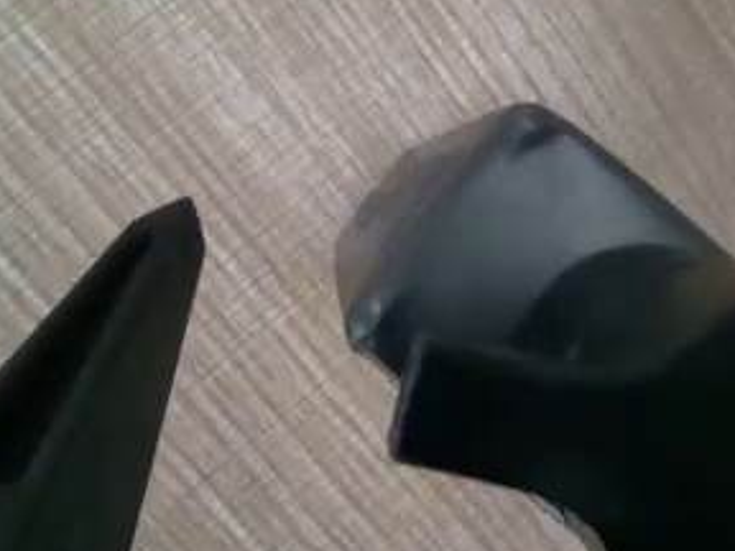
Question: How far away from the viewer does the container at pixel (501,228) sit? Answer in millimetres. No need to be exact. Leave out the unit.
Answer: 88

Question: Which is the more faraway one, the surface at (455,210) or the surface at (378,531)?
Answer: surface at (378,531)

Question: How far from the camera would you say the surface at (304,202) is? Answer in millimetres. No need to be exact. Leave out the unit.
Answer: 186

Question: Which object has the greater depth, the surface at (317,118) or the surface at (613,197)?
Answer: surface at (317,118)

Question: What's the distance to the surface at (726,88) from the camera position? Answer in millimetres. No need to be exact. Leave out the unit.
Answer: 188

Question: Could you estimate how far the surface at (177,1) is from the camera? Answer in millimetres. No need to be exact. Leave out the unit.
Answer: 180

